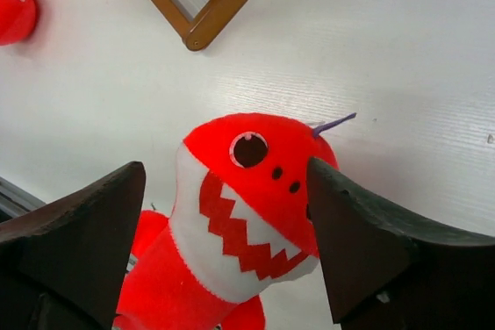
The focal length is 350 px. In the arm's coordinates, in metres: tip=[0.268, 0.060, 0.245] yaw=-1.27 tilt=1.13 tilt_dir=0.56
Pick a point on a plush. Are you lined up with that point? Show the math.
Plush: pixel (236, 237)
Spot straight below the gripper: (272, 171)
Error right in the picture ≈ -0.019 m
Error up in the picture ≈ -0.035 m
Picture right, in the arm's axes = (cos(yaw), sin(yaw)) = (cos(-1.27), sin(-1.27)) = (0.296, -0.955)
Picture up, in the arm's axes = (-sin(yaw), cos(yaw)) = (0.955, 0.296)
Move = error right * picture right + error up * picture up = -0.019 * (0.296, -0.955) + (-0.035) * (0.955, 0.296) = (-0.039, 0.008) m
New position = tip + move = (0.268, 0.060) + (-0.039, 0.008) = (0.229, 0.068) m
Length of the move = sqrt((-0.039)^2 + 0.008^2) = 0.040 m
Lined up (within 0.02 m)? 0.040 >= 0.02, so no
